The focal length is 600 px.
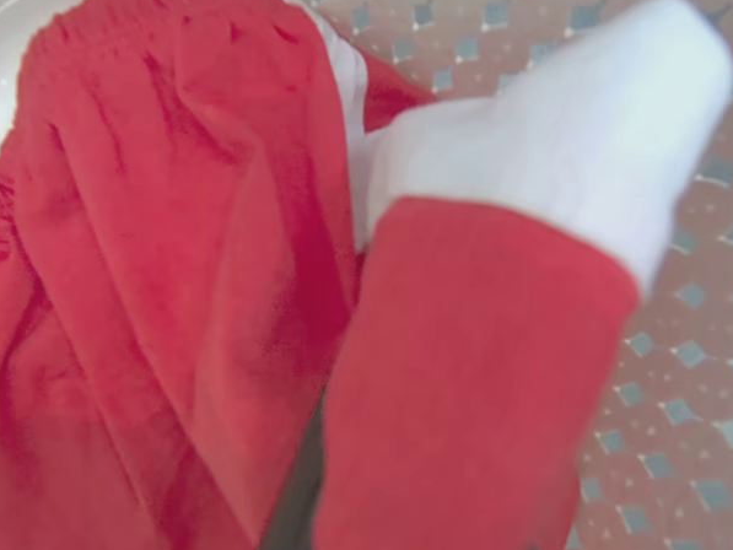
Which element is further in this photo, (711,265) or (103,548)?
(103,548)

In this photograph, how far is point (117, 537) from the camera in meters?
0.150

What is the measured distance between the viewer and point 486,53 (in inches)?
4.64

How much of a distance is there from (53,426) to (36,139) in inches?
2.84

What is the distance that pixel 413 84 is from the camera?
0.139 m

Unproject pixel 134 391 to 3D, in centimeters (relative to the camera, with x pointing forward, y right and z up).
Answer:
(14.9, -5.6, -2.9)

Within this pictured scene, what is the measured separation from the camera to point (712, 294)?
10.2cm

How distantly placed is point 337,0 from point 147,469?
0.385 feet

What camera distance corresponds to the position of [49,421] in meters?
0.157

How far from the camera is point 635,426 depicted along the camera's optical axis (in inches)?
4.58

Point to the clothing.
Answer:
[116, 297]

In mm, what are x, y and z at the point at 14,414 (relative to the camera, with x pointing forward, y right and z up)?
(157, -90, -36)

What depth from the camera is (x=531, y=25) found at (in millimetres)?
104

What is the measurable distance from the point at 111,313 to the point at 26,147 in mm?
43

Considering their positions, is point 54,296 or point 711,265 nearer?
point 711,265

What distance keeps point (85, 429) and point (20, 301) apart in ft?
0.121

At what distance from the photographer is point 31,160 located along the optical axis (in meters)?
0.146
